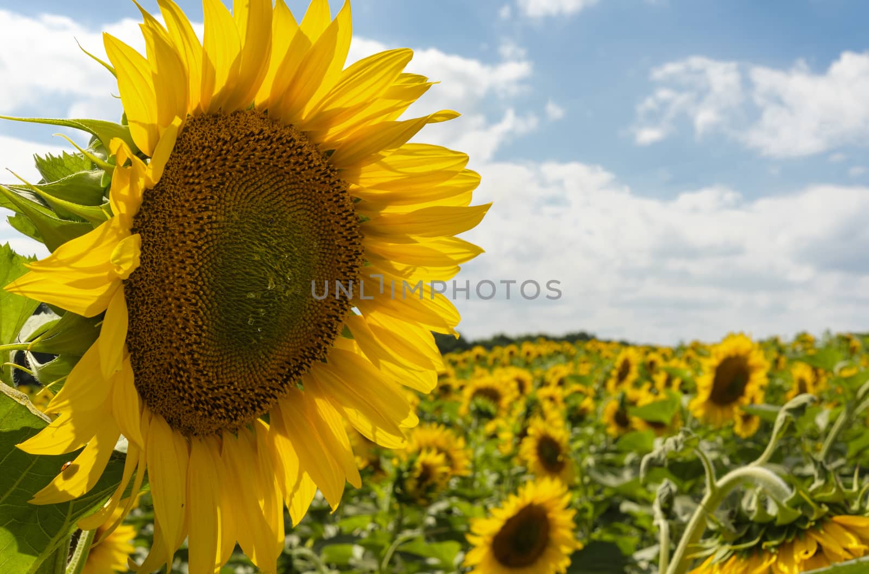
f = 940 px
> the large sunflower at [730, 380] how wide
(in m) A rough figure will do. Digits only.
0.2
